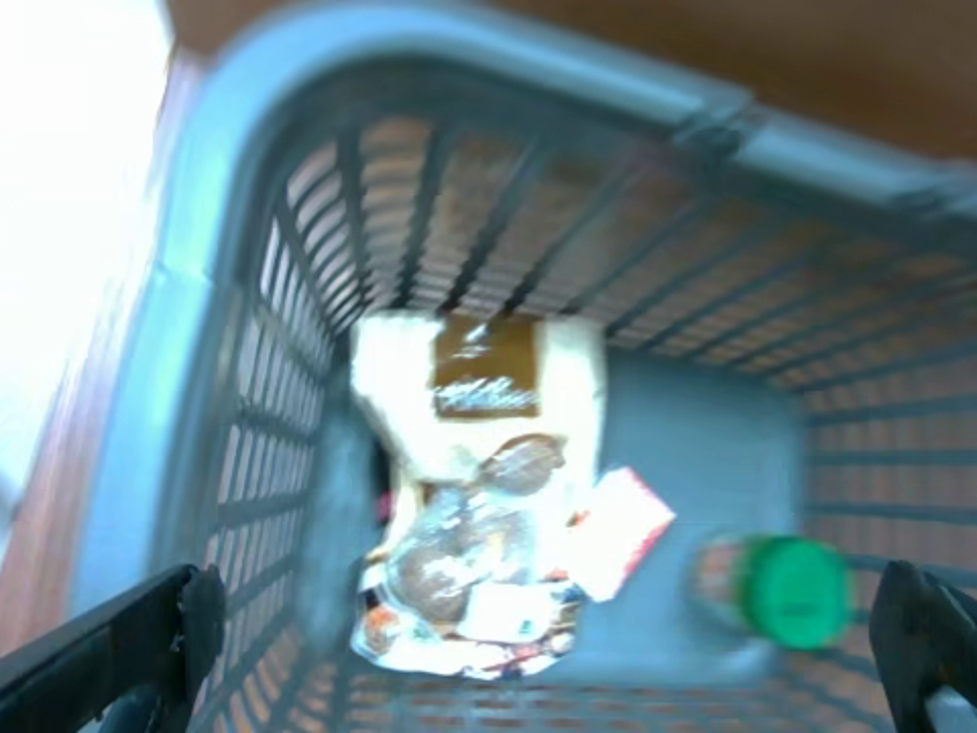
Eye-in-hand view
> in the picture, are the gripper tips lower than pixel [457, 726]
no
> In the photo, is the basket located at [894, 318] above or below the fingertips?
above
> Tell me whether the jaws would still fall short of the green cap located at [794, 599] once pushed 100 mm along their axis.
yes
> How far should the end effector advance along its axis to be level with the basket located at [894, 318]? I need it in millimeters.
271 mm
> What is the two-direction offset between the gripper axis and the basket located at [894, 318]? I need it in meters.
right: 0.195 m; down: 0.064 m
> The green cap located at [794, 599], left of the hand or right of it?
right
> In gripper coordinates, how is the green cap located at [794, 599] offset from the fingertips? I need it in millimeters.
right: 154 mm; down: 234 mm; forward: 231 mm
